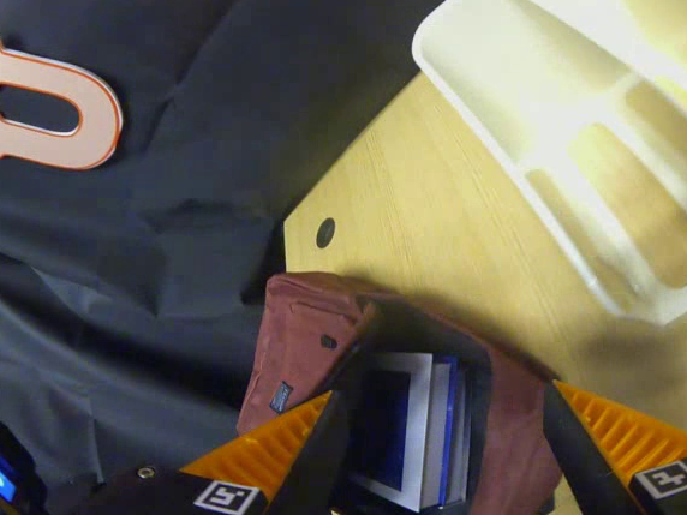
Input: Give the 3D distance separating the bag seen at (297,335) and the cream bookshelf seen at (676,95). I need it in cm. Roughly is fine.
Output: Roughly 47cm in a straight line.
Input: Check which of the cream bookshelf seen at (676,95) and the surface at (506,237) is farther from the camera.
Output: The surface at (506,237) is deeper.
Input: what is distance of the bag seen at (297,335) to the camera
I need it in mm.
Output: 437mm from the camera.
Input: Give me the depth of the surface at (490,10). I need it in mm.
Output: The depth is 202mm.
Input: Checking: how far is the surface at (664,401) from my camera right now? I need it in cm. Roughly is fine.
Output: I'd say 19cm.
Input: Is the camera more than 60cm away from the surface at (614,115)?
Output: no
